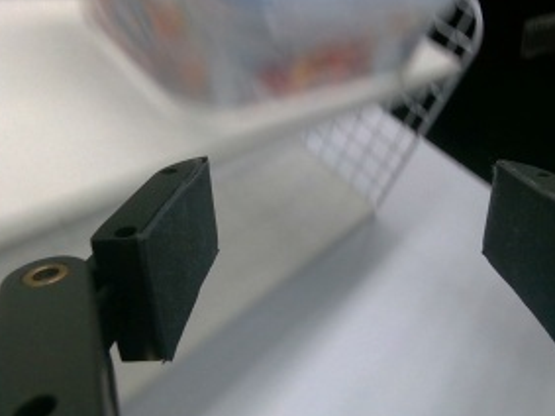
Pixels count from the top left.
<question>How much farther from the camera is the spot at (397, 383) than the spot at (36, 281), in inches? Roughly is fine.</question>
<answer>11 inches</answer>
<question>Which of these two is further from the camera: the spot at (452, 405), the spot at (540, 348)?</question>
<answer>the spot at (540, 348)</answer>
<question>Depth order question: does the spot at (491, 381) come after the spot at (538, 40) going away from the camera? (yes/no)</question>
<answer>yes</answer>
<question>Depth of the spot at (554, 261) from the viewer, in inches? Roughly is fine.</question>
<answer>3 inches</answer>
